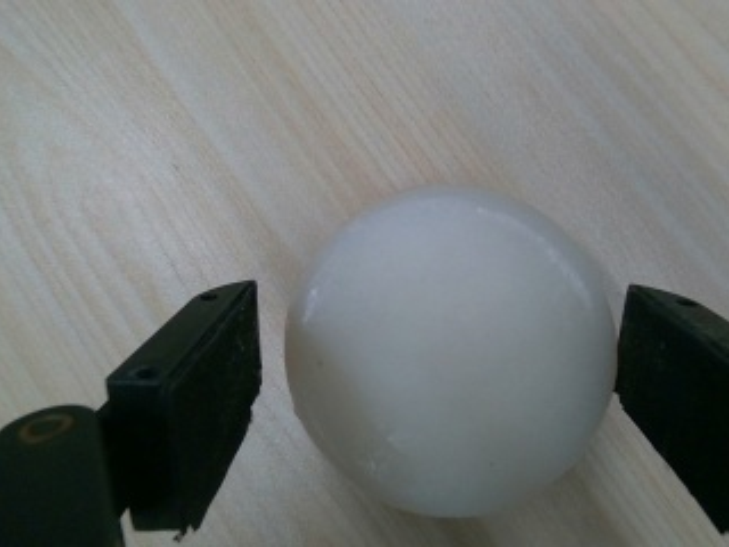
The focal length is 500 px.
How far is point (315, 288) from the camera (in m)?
0.094
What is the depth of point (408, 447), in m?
0.092
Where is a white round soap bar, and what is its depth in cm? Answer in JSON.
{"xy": [452, 327], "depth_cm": 9.1}
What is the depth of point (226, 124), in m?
0.129
